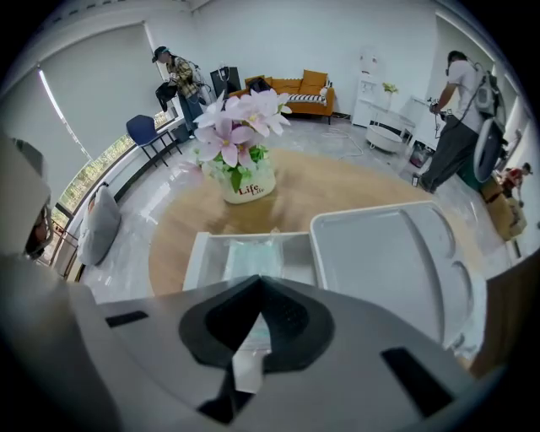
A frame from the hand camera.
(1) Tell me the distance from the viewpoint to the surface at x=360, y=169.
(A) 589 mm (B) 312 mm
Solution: (B)
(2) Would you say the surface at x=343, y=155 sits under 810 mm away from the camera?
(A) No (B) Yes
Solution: (A)
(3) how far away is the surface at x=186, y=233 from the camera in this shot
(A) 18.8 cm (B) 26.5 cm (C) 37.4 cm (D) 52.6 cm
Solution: (B)
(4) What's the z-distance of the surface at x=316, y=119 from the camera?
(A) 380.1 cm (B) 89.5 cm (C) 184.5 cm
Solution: (C)
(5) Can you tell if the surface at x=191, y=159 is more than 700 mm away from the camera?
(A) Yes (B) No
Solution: (A)
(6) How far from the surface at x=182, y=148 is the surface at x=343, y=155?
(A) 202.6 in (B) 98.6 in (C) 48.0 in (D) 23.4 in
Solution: (B)
